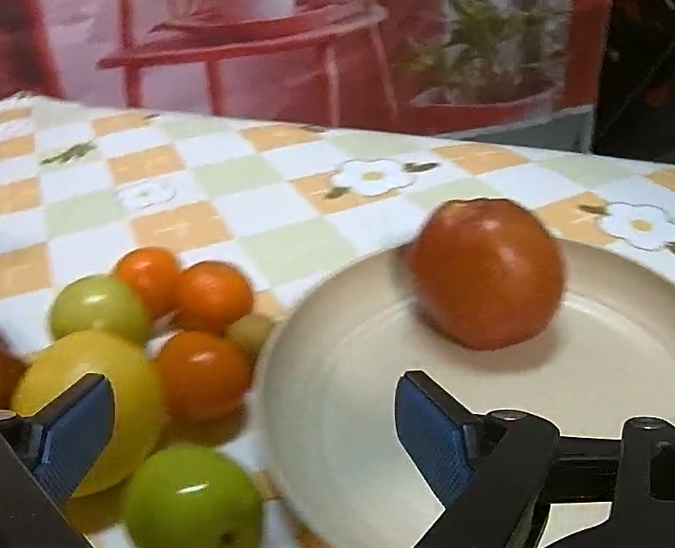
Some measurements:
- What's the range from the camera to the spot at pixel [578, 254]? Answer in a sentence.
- The depth of the spot at pixel [578, 254] is 0.293m.
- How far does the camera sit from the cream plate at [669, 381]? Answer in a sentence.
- In camera coordinates, the cream plate at [669, 381] has a depth of 0.243m.
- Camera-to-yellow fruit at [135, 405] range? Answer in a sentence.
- The yellow fruit at [135, 405] lies at roughly 0.210m from the camera.
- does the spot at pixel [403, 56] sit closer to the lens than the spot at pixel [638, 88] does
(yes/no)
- yes
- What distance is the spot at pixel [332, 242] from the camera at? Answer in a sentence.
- Looking through the camera, the spot at pixel [332, 242] is about 0.362m away.
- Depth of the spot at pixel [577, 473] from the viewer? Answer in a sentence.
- Relative to the camera, the spot at pixel [577, 473] sits at a depth of 0.086m.
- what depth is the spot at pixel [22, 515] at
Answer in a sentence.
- The z-distance from the camera to the spot at pixel [22, 515] is 0.063m.
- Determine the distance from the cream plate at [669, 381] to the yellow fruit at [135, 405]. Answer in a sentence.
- The direct distance between the cream plate at [669, 381] and the yellow fruit at [135, 405] works out to 0.214m.
